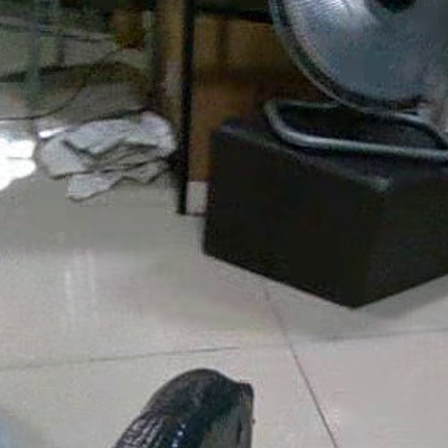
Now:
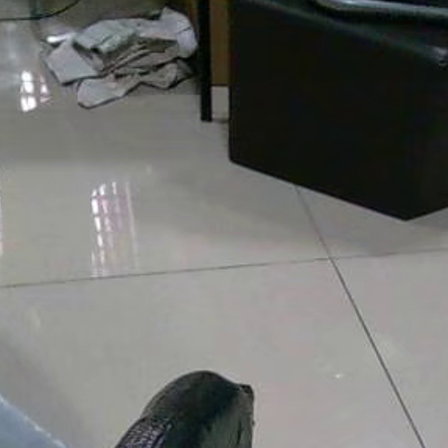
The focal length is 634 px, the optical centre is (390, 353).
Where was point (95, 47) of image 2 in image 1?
[86, 149]
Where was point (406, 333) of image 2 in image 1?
[350, 409]
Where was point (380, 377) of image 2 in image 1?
[328, 446]
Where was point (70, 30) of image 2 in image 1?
[59, 125]
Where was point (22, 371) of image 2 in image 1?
[28, 440]
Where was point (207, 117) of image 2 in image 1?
[183, 211]
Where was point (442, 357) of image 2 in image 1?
[379, 429]
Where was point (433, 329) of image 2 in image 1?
[372, 405]
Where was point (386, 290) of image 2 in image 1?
[334, 371]
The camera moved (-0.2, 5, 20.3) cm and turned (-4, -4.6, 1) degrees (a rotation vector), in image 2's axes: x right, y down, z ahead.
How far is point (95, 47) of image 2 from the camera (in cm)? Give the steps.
Match in image 1: (86, 149)
Lens distortion: small
Without the rotation = (86, 149) rotated by (4, 4.6, -1) degrees = (136, 112)
Parallax in y = 112 − 47 = 65 px
Pixels from centre = 112 − 353 = -241 px
Depth = (focal length × move down − pixels from centre × move ahead) / parallax = (634 × 5 − (-241) × 20.3) / 65 = (3170 − (-4892.3)) / 65 = 8062.3 / 65 = 124.0 cm
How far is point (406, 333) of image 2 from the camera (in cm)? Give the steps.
Match in image 1: (350, 409)
Lens distortion: small
Without the rotation = (350, 409) rotated by (4, 4.6, -1) degrees = (402, 365)
Parallax in y = 365 − 333 = 32 px
Pixels from centre = 365 − 353 = 12 px
Depth = (focal length × move down − pixels from centre × move ahead) / parallax = (634 × 5 − 12 × 20.3) / 32 = (3170 − 243.6) / 32 = 2926.4 / 32 = 91.5 cm
